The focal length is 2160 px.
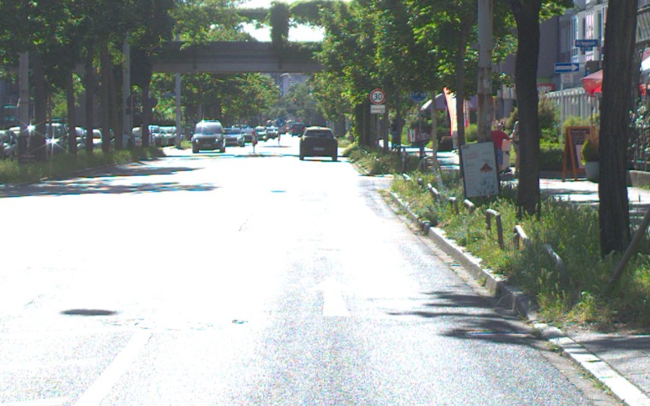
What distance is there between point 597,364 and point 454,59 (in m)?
35.3

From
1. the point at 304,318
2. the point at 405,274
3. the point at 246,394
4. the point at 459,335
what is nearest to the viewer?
the point at 246,394

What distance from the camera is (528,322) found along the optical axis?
1806cm

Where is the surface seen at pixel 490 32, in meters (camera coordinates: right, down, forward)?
(3.26, -3.34, 42.40)

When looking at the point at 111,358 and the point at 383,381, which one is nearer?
the point at 383,381

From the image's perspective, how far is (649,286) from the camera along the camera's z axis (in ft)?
57.7

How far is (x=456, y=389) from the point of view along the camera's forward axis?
13.4 metres

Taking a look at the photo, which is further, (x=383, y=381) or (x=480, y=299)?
(x=480, y=299)

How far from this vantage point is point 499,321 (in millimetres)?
17912

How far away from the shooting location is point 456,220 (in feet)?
112

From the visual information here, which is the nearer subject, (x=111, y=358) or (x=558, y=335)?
(x=111, y=358)

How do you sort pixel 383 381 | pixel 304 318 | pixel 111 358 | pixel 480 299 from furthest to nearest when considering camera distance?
1. pixel 480 299
2. pixel 304 318
3. pixel 111 358
4. pixel 383 381

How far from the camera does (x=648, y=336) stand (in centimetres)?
1652

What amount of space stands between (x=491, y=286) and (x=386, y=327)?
4914mm

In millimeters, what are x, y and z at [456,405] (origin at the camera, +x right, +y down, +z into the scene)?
(762, 1162, 12459)

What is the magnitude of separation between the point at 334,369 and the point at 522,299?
19.6 feet

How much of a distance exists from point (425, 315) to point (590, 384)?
5.22 m

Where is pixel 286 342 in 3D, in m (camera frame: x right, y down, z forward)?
(-0.28, 1.02, 15.88)

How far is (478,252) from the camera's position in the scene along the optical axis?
26.8 metres

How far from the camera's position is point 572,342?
1632 cm

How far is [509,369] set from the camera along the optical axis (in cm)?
1427

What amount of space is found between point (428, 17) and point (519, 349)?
33.7 m

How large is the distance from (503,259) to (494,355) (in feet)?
29.1
